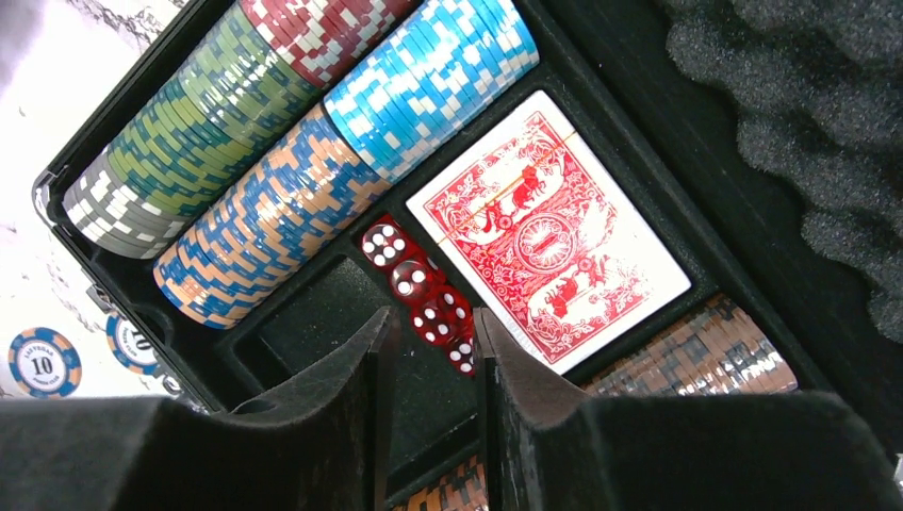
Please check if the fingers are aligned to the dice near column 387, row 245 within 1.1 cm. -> no
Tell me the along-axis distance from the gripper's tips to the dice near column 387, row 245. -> 3.6 cm or so.
